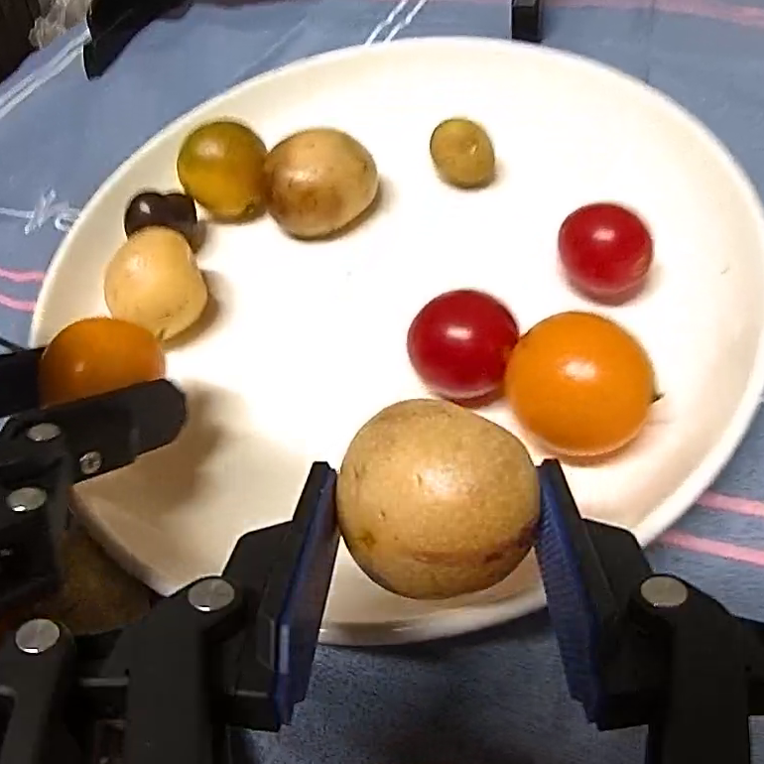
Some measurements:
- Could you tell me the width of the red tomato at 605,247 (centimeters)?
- 3.0cm.
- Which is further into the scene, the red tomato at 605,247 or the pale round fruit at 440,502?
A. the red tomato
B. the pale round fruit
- A
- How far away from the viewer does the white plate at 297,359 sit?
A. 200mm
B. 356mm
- A
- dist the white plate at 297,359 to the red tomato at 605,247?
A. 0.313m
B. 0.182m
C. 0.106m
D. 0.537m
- C
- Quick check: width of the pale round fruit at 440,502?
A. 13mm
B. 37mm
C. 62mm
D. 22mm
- B
